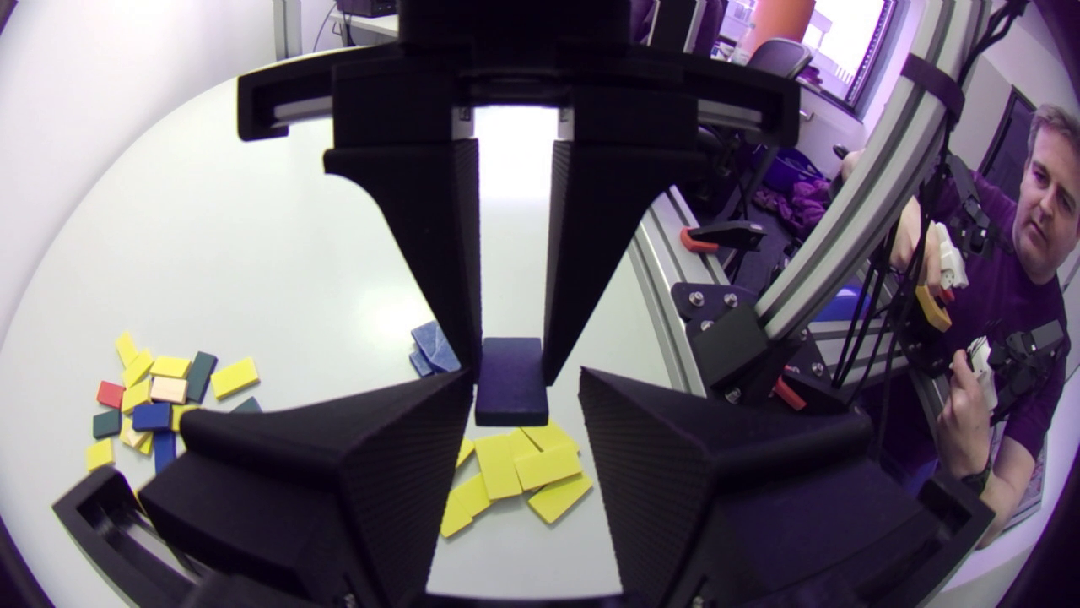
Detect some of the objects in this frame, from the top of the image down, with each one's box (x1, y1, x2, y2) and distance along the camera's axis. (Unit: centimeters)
- yellow block: [210, 357, 259, 400]; 22.4 cm
- yellow block: [521, 420, 580, 451]; 24.4 cm
- yellow block: [508, 428, 540, 460]; 23.6 cm
- yellow block: [475, 435, 521, 500]; 22.4 cm
- yellow block: [515, 446, 582, 490]; 22.2 cm
- yellow block: [528, 473, 592, 524]; 21.3 cm
- yellow block: [451, 474, 491, 518]; 20.9 cm
- yellow block: [440, 492, 472, 538]; 19.7 cm

